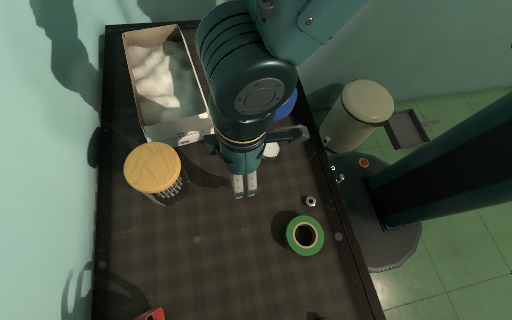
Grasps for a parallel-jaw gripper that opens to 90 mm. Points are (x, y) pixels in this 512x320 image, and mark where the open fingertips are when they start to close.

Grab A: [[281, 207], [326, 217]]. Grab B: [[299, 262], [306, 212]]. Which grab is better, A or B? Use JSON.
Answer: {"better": "B", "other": "slips"}

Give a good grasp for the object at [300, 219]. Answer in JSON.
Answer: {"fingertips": [[293, 212], [313, 262]]}

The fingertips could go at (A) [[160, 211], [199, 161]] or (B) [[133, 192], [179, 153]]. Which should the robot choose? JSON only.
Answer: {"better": "B", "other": "slips"}

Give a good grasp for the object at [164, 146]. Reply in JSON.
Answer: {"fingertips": [[131, 192], [183, 155]]}

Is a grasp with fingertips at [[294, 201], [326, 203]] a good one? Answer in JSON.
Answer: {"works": true}

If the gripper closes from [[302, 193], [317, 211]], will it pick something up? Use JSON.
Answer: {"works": true}

